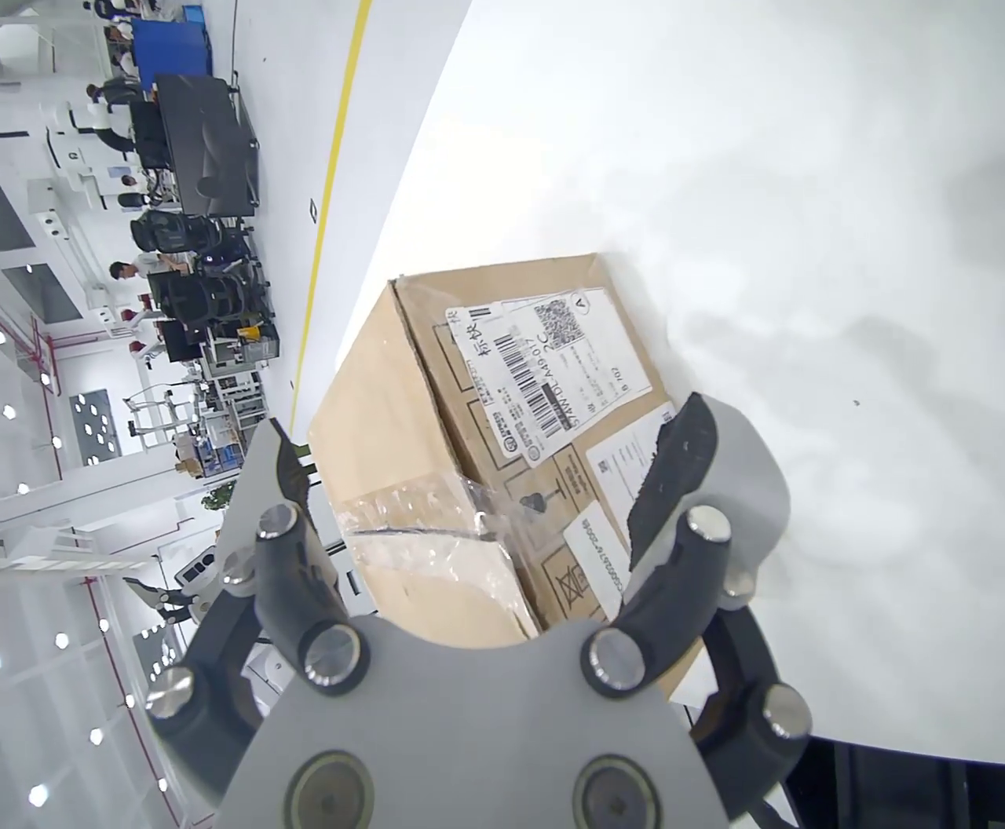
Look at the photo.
Question: How wide must the gripper open to fit around the white label seen at [553, 363]?
(A) 117 mm
(B) 50 mm
(C) 178 mm
(D) 77 mm
Answer: D

Question: Tell me: the white label seen at [553, 363] or the box seen at [437, 389], which is nearer the camera?
(A) the box
(B) the white label
Answer: A

